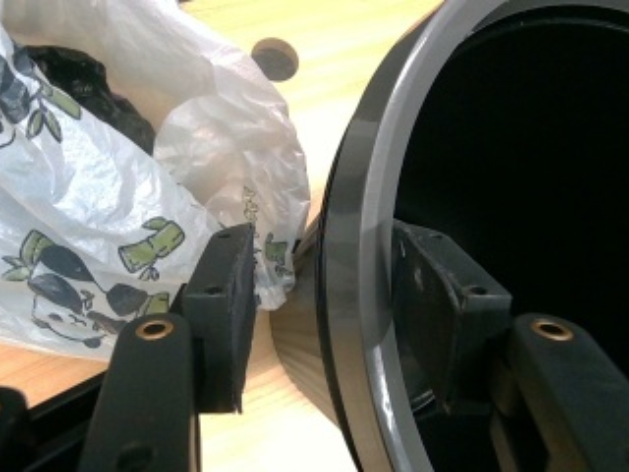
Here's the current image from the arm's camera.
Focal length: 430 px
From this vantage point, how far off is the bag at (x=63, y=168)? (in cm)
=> 16.1 centimeters
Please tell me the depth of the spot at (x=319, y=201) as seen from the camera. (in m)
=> 0.415 meters
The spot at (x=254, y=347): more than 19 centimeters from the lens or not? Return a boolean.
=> true
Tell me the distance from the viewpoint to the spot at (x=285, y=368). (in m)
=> 0.363 meters
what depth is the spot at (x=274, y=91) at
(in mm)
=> 208 millimeters
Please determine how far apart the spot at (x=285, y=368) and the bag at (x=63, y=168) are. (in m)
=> 0.257 meters
